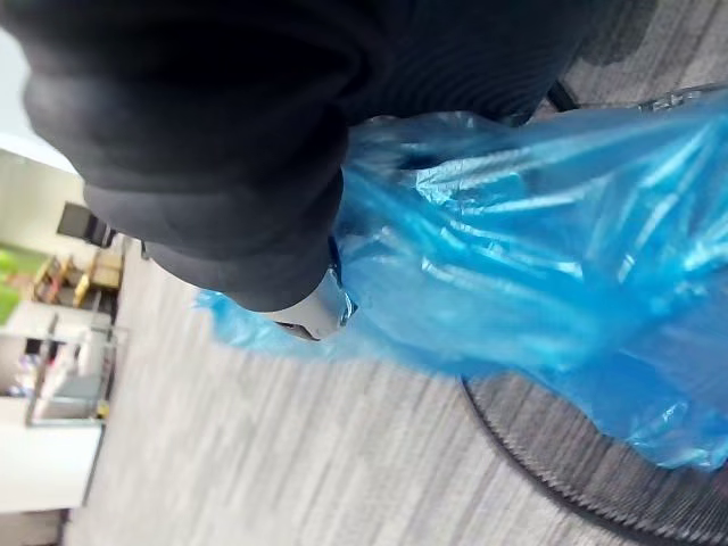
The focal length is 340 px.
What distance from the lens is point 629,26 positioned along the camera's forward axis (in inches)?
17.99

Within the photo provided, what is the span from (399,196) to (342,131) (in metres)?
0.028

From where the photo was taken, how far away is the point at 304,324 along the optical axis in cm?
12.4

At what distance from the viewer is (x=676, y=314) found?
0.115m

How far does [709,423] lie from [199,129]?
253 mm

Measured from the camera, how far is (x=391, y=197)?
0.102 m

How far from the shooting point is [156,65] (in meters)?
0.105

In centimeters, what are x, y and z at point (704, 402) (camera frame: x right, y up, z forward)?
(16.4, -5.5, 15.8)

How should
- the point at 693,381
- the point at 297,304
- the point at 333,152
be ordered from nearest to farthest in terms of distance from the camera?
the point at 333,152 → the point at 297,304 → the point at 693,381

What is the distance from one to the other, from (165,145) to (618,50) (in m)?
0.614

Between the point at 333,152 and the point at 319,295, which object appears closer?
the point at 333,152

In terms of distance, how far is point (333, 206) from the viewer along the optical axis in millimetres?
90

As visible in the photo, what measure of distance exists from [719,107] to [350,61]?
0.098m

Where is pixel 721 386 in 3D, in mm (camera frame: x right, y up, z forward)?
(155, -43, 142)

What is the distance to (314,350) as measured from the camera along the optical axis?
218 mm

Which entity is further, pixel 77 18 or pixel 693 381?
pixel 693 381

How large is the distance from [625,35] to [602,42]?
27mm

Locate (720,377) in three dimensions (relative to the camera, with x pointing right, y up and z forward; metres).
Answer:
(0.145, -0.036, 0.133)

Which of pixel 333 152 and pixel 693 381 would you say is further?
pixel 693 381

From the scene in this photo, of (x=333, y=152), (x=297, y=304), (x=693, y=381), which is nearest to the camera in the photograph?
(x=333, y=152)

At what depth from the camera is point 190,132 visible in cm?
11.7

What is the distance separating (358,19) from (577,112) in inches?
2.94

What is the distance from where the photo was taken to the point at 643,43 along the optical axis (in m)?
0.444
